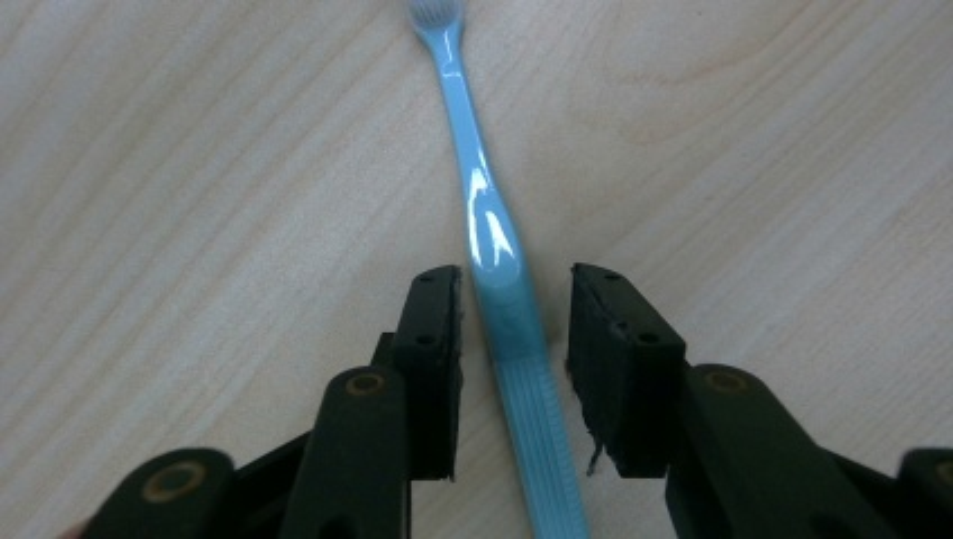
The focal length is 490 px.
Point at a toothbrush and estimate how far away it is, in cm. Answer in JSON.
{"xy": [497, 261], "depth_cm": 11.2}
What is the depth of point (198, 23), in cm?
11.4
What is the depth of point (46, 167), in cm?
11.8
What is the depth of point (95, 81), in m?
0.116
